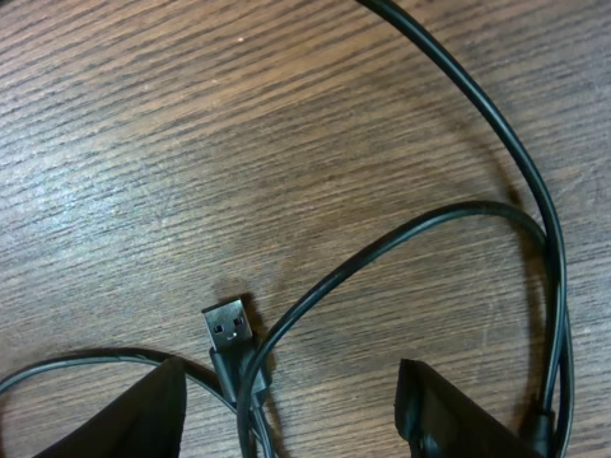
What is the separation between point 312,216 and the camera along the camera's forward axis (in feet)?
0.387

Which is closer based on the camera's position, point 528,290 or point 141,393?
point 141,393

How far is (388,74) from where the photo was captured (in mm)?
108

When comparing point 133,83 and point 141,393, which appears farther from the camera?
point 133,83

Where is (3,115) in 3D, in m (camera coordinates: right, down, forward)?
(-0.089, -0.034, 0.118)

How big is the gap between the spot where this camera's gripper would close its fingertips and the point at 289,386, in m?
0.039

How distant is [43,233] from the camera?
0.126 m

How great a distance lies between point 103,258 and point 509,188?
0.393 feet

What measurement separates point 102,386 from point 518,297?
134 millimetres

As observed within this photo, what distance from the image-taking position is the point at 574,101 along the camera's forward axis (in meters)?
0.106

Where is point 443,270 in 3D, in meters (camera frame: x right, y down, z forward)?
(0.039, 0.012, 0.118)

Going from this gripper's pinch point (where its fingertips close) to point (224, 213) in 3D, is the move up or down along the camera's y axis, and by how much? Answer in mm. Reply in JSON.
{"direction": "up", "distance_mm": 39}

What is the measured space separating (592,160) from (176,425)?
0.397 ft

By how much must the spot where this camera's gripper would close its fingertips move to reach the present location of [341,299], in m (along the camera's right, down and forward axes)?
(0.013, -0.014, 0.028)

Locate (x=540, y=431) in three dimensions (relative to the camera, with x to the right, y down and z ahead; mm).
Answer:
(71, 61, 124)

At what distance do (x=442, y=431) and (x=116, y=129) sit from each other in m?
0.110

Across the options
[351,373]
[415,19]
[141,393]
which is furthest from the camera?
[351,373]

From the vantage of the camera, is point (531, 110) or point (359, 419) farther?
point (359, 419)

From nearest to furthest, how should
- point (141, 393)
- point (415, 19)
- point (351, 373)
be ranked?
point (141, 393) < point (415, 19) < point (351, 373)

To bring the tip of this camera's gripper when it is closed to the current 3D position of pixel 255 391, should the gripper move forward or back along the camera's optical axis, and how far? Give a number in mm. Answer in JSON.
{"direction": "forward", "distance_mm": 30}

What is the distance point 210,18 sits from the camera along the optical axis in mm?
108

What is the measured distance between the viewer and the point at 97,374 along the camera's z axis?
135 mm

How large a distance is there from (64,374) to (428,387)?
0.121 meters

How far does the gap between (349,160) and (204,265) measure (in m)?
0.053

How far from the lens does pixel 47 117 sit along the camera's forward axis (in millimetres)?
118

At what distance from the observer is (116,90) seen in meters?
0.114

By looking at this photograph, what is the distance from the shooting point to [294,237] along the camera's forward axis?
12.0 centimetres
